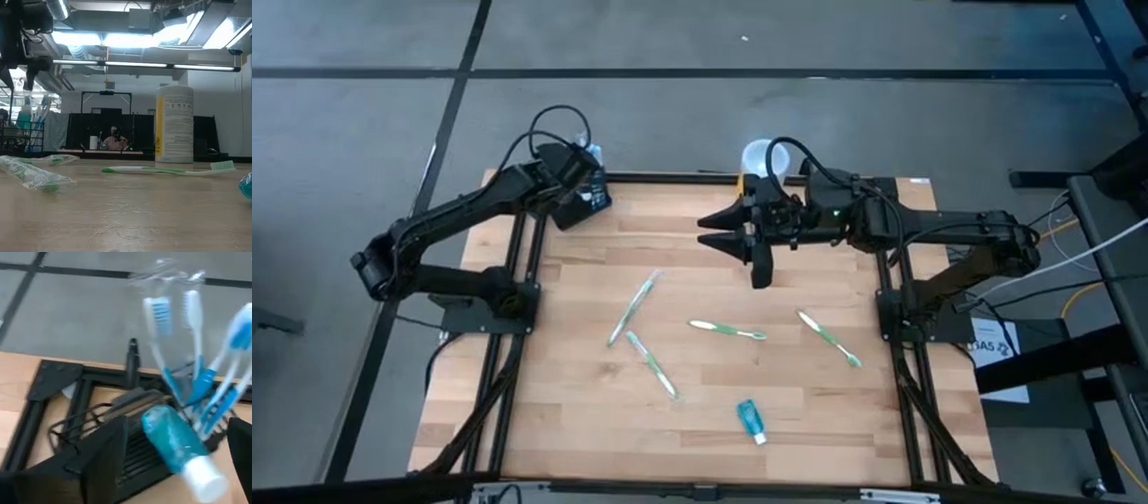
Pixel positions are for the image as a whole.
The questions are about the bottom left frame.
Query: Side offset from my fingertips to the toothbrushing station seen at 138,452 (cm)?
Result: 3 cm to the left
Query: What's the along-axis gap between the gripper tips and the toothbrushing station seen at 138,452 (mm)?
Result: 127 mm
